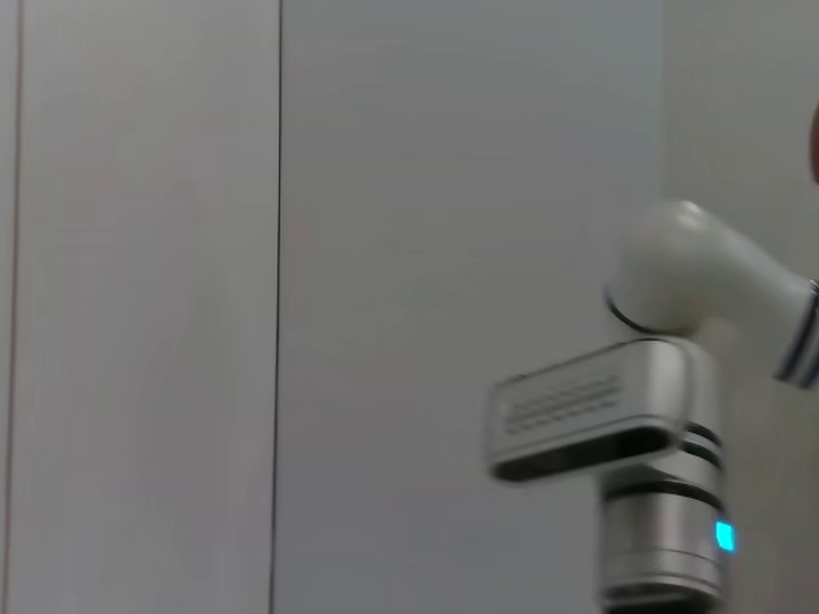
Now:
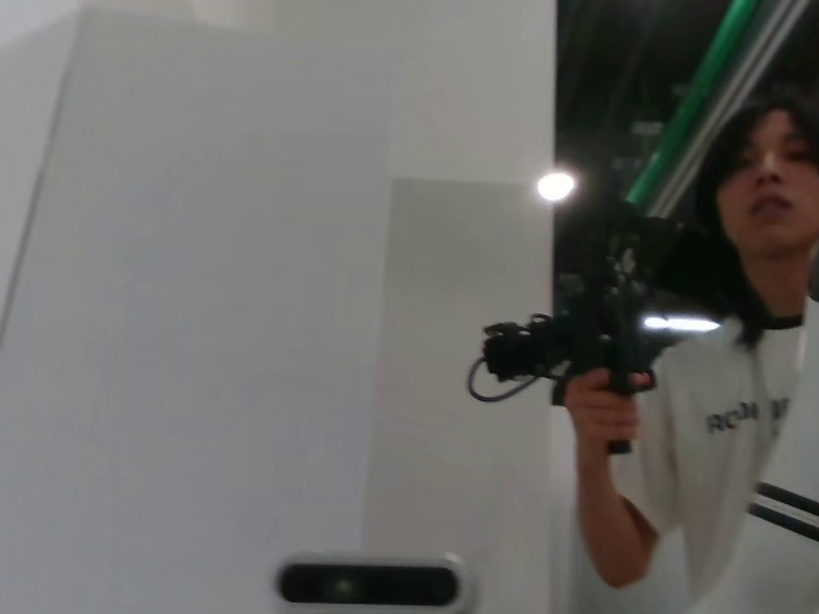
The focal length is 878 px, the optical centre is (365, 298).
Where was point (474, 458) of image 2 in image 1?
[760, 172]
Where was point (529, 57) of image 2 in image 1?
out of view
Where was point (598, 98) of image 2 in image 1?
out of view
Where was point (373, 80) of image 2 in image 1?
out of view
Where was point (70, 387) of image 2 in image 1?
[353, 171]
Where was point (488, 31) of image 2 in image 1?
out of view
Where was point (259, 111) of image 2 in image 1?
out of view
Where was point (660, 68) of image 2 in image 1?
out of view
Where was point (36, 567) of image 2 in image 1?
[354, 337]
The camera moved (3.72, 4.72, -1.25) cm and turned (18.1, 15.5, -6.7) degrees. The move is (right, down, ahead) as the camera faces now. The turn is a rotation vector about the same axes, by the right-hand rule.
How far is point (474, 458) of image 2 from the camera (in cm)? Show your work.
In image 1: (760, 172)
Lens distortion: small
With the camera's turn undone = (760, 172) rotated by (-18.1, -15.5, 6.7) degrees = (497, 483)
Parallax in y = 483 − 458 = 25 px
Pixels from centre = 483 − 298 = 185 px
Depth = (focal length × move down − pixels from centre × move ahead) ÷ parallax = (878 × 4.72 − 185 × (-1.25)) ÷ 25 = (4144.16 − (-231.25)) ÷ 25 = 4375.41 ÷ 25 = 175.0 cm
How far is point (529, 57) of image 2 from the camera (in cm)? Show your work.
In image 1: out of view, so can't triangulate
Estimated depth ≈ 209.6 cm
